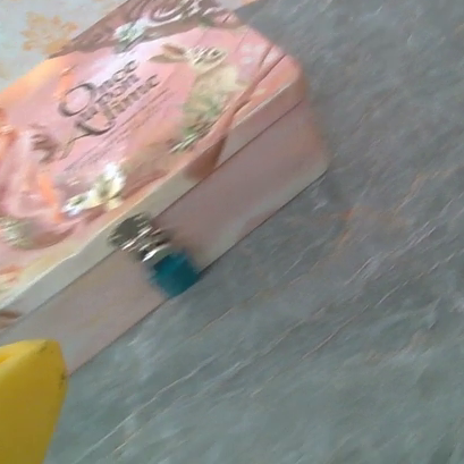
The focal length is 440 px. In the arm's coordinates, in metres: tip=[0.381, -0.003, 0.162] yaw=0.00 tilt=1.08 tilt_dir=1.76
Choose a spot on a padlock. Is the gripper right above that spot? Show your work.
Padlock: at (175, 270)
Spot straight below the gripper: (380, 431)
Offset right in the picture ≈ -0.098 m
Offset up in the picture ≈ 0.081 m
Picture right, in the arm's axes = (cos(yaw), sin(yaw)) = (cos(0.00), sin(0.00)) = (1.000, 0.000)
Picture up, in the arm's axes = (-sin(yaw), cos(yaw)) = (0.000, 1.000)
Move = offset right × picture right + offset up × picture up = -0.098 × (1.000, 0.000) + 0.081 × (0.000, 1.000) = (-0.098, 0.081) m
Goal = tip + move = (0.381, -0.003) + (-0.098, 0.081) = (0.283, 0.078) m
Length of the move = √((-0.098)² + 0.081²) = 0.127 m
Lined up (within 0.02 m)? 0.127 ≥ 0.02, so no
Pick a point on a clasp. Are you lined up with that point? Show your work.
Clasp: at (138, 233)
Spot straight below the gripper: (380, 431)
Offset right in the picture ≈ -0.100 m
Offset up in the picture ≈ 0.086 m
Picture right, in the arm's axes = (cos(yaw), sin(yaw)) = (cos(0.00), sin(0.00)) = (1.000, 0.000)
Picture up, in the arm's axes = (-sin(yaw), cos(yaw)) = (0.000, 1.000)
Move = offset right × picture right + offset up × picture up = -0.100 × (1.000, 0.000) + 0.086 × (0.000, 1.000) = (-0.100, 0.086) m
Goal = tip + move = (0.381, -0.003) + (-0.100, 0.086) = (0.281, 0.083) m
Length of the move = √((-0.100)² + 0.086²) = 0.132 m
Lined up (within 0.02 m)? 0.132 ≥ 0.02, so no
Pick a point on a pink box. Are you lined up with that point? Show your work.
Pink box: at (112, 174)
Spot straight below the gripper: (380, 431)
Offset right in the picture ≈ -0.112 m
Offset up in the picture ≈ 0.116 m
Picture right, in the arm's axes = (cos(yaw), sin(yaw)) = (cos(0.00), sin(0.00)) = (1.000, 0.000)
Picture up, in the arm's axes = (-sin(yaw), cos(yaw)) = (0.000, 1.000)
Move = offset right × picture right + offset up × picture up = -0.112 × (1.000, 0.000) + 0.116 × (0.000, 1.000) = (-0.112, 0.116) m
Goal = tip + move = (0.381, -0.003) + (-0.112, 0.116) = (0.269, 0.113) m
Length of the move = √((-0.112)² + 0.116²) = 0.161 m
Lined up (within 0.02 m)? 0.161 ≥ 0.02, so no
